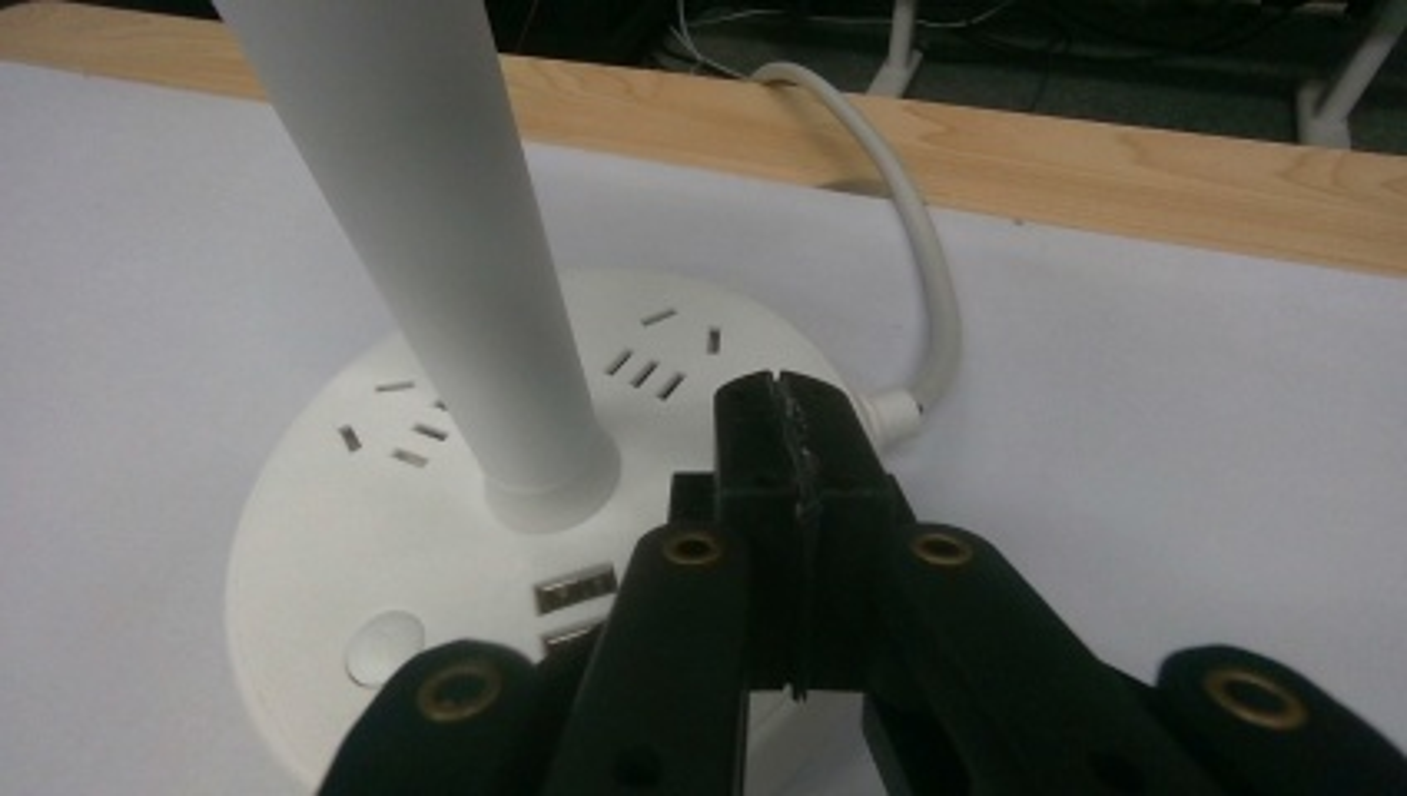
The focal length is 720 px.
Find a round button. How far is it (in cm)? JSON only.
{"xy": [383, 645], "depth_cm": 11.3}
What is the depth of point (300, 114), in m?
0.07
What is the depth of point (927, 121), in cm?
29.2
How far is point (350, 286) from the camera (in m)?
0.21
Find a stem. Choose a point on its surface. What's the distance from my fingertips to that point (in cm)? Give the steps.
Where the fingertips would meet: at (759, 439), depth: about 11.2 cm
Stem: at (436, 250), depth: about 8.1 cm
Ahead = object depth - fingertip depth = 8.1 - 11.2 = -3.1 cm
Right of the fingertips: about -3.9 cm
Down from the fingertips: about -2.3 cm
Total distance = sqrt(ahead^2 + right^2 + down^2) = sqrt((-3.1)^2 + (-3.9)^2 + (-2.3)^2) = 5.5 cm
